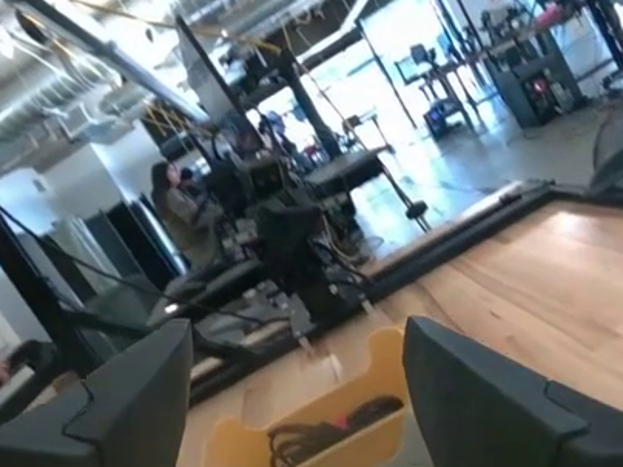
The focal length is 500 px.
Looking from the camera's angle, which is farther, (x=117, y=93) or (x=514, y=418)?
(x=117, y=93)

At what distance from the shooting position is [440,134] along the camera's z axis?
17.406ft

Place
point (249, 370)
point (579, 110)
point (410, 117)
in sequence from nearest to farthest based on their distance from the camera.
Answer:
1. point (249, 370)
2. point (579, 110)
3. point (410, 117)

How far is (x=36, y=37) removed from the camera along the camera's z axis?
3.812m

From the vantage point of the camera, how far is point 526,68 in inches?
190.47

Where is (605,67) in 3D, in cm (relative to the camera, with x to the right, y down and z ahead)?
(239.6, -136.6, 445.1)

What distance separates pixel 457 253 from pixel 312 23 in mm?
4936

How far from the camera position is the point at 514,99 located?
4.948 meters

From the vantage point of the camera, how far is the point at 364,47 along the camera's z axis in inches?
205.49

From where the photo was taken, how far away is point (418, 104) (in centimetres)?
528.8

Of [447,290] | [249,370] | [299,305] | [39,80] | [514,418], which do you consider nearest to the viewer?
[514,418]

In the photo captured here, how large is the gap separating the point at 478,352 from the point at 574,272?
51.9 cm

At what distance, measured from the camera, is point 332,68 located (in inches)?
206.95

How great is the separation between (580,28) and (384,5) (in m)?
1.743

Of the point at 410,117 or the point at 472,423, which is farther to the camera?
the point at 410,117

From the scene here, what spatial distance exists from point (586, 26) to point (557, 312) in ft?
15.723

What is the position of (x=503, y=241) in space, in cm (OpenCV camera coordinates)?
(26.0, 1.2, 71.9)

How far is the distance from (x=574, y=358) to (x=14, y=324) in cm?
540.1

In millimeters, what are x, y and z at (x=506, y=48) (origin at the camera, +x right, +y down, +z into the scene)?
(1781, -1707, 4912)

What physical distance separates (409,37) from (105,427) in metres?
5.579

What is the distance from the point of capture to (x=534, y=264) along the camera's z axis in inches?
23.94

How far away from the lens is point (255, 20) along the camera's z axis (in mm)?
5008
